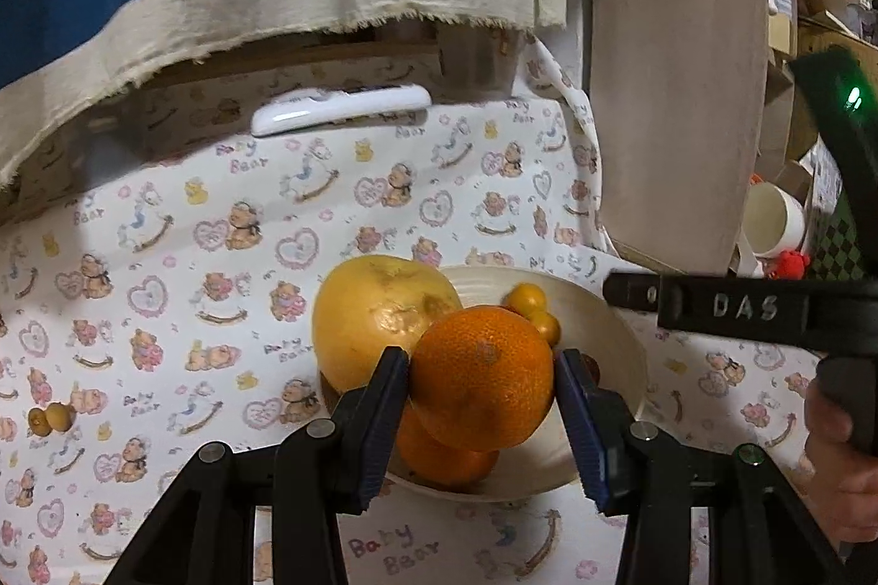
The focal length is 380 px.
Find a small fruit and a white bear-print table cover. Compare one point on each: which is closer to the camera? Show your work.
Small fruit: at (526, 298), depth: about 26.6 cm
White bear-print table cover: at (154, 303), depth: about 20.7 cm
Comparison: 20.7 < 26.6
Closer to the camera: white bear-print table cover
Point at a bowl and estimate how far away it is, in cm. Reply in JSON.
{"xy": [536, 466], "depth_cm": 16.9}
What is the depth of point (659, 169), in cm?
35.5
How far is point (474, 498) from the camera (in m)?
0.134
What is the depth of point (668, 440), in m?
0.070
